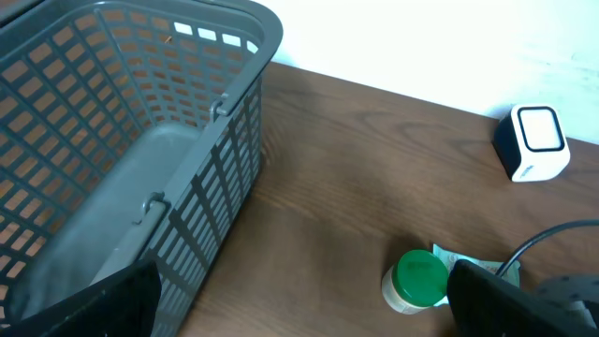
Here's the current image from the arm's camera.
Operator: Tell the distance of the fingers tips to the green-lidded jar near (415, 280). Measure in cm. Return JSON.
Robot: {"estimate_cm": 32.9}
